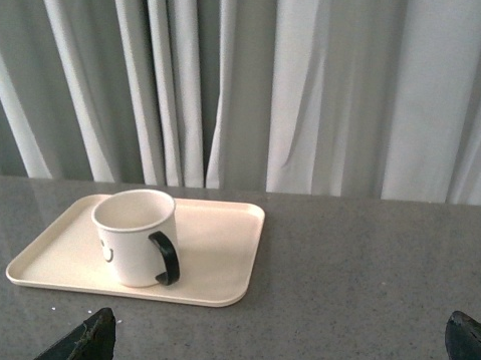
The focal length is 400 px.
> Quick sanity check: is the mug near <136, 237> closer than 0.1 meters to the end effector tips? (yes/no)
No
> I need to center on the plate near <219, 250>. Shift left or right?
Left
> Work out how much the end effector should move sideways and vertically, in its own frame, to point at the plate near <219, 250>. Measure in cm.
Left: 4.8 centimeters / down: 22.0 centimeters
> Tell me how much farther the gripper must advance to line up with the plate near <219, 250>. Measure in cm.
37.8 centimeters
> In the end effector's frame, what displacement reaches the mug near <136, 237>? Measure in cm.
Left: 12.8 centimeters / down: 14.7 centimeters / forward: 28.8 centimeters
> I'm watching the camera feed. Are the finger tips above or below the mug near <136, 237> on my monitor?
Below
